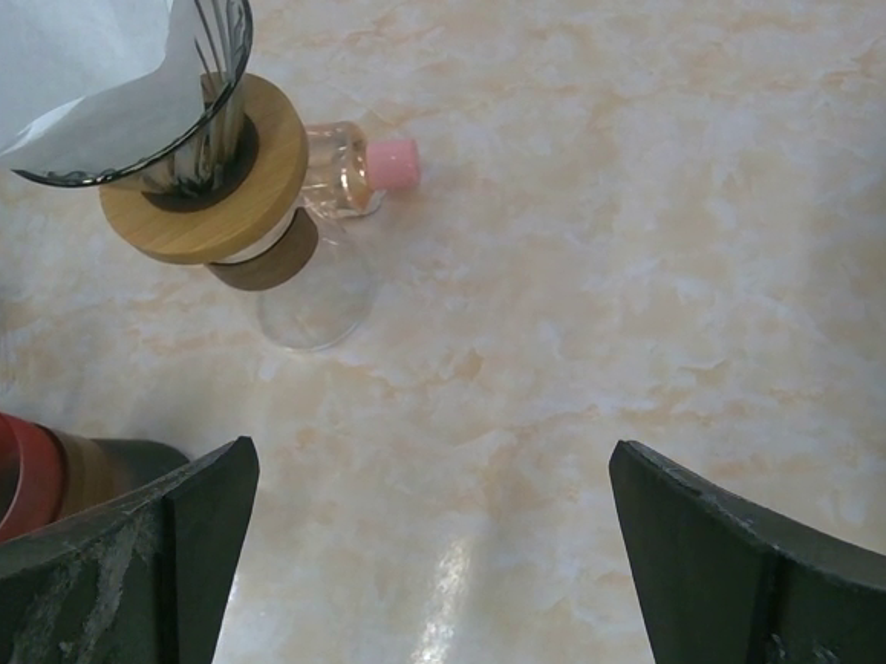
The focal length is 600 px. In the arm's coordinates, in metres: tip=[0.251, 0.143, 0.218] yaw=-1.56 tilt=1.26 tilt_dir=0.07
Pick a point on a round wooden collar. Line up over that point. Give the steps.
Round wooden collar: at (214, 233)
Going straight down, the gripper lands at: (503, 542)
Error right in the image: about -0.108 m
Error up in the image: about 0.116 m
Image right, in the arm's axes = (cos(yaw), sin(yaw)) = (cos(-1.56), sin(-1.56)) = (0.011, -1.000)
Image up, in the arm's axes = (-sin(yaw), cos(yaw)) = (1.000, 0.011)
Move = error right * image right + error up * image up = -0.108 * (0.011, -1.000) + 0.116 * (1.000, 0.011) = (0.115, 0.109) m
New position = tip + move = (0.251, 0.143) + (0.115, 0.109) = (0.366, 0.252) m
Distance to move = sqrt(0.115^2 + 0.109^2) = 0.158 m
Already lined up (within 0.02 m)? 0.158 >= 0.02, so no
